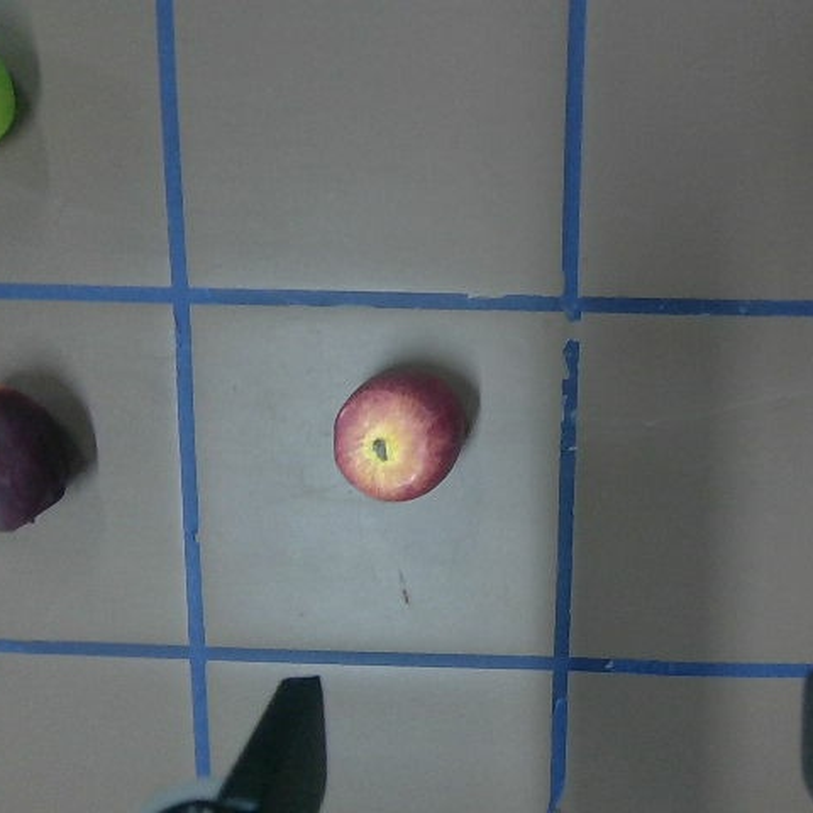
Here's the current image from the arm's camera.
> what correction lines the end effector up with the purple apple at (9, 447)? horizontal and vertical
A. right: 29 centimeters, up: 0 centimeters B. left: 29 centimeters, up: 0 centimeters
B. left: 29 centimeters, up: 0 centimeters
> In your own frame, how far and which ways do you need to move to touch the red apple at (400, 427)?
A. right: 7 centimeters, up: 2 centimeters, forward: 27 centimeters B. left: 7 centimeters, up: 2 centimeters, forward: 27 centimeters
B. left: 7 centimeters, up: 2 centimeters, forward: 27 centimeters
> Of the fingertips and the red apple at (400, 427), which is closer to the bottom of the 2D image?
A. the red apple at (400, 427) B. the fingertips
B. the fingertips
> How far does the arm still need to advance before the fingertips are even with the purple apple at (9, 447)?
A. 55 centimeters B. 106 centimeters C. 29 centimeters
C. 29 centimeters
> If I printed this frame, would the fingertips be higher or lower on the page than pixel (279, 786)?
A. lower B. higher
B. higher
